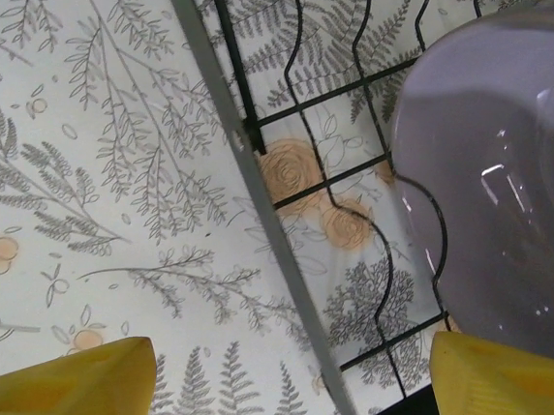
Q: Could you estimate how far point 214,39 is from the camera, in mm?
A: From where the picture was taken, point 214,39 is about 186 millimeters away.
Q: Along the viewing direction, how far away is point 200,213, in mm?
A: Seen from the camera, point 200,213 lies at a depth of 190 millimeters.
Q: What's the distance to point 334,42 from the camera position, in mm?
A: The distance from the camera to point 334,42 is 198 millimeters.
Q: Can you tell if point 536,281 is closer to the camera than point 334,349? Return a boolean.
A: true
